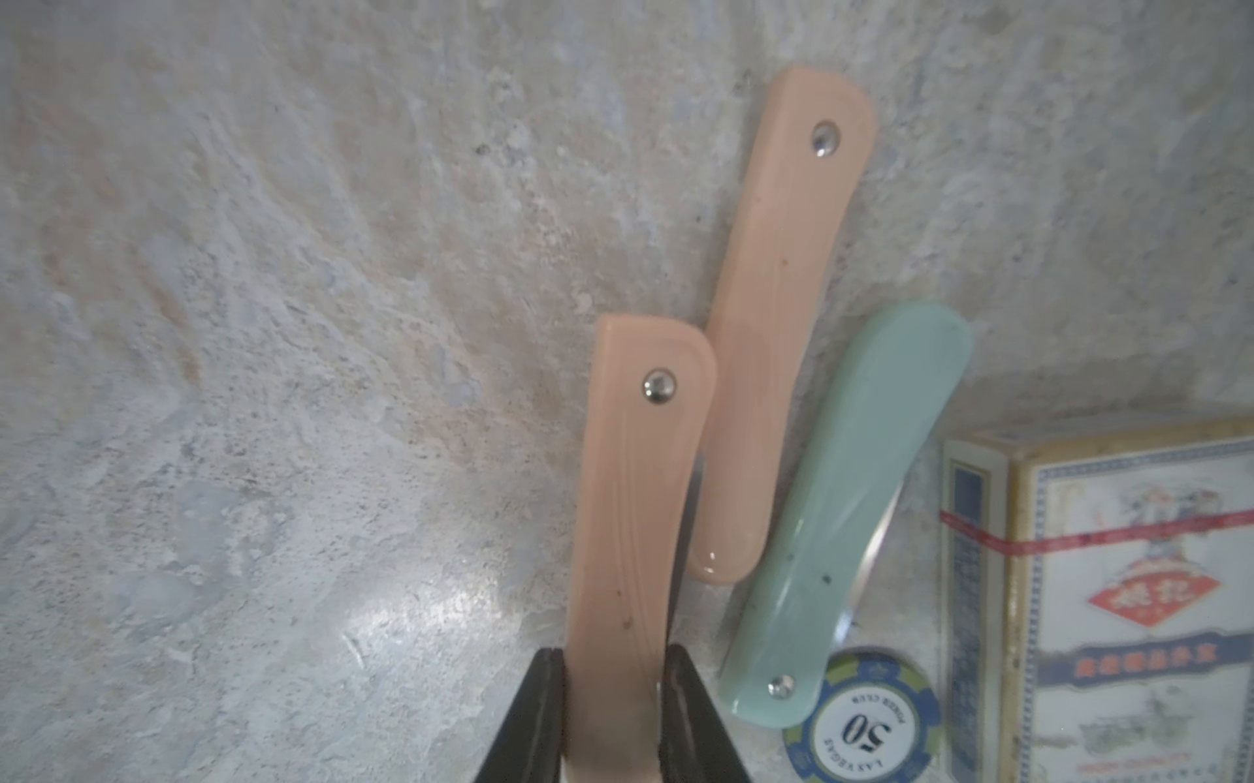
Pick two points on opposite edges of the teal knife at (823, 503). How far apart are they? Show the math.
True size ~ 2.3 cm
Opposite edges: (790, 489), (884, 530)
Apparent size = sqrt((884 - 790)**2 + (530 - 489)**2) = 103 px
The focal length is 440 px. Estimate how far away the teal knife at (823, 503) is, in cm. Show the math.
Distance from the camera = focal length * true size / apparent size = 440 * 2.3 / 103 = 9.8 cm
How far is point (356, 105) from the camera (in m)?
0.09
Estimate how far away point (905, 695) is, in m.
0.11
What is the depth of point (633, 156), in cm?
9.5
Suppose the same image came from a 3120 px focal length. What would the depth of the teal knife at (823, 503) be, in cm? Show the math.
Distance from the camera = focal length * true size / apparent size = 3120 * 2.3 / 103 = 69.7 cm
